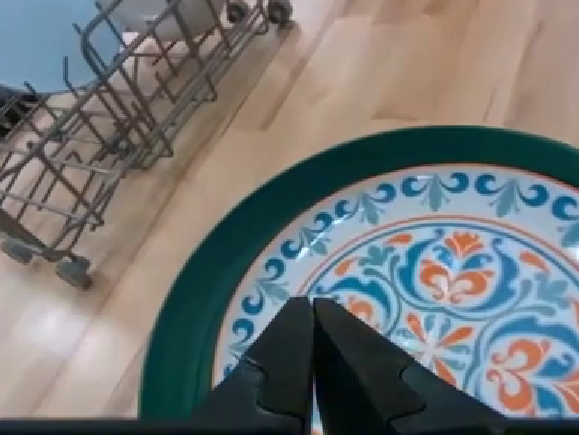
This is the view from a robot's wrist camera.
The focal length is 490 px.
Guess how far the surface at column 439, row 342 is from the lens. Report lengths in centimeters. 23.5 cm.
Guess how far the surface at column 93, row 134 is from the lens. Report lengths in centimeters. 50.0 cm.
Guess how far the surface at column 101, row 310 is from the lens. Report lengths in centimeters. 34.1 cm.
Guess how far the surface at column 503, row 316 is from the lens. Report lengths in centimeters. 23.2 cm.
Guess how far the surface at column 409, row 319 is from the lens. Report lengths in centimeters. 24.7 cm.
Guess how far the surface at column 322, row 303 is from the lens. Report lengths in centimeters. 10.1 cm.
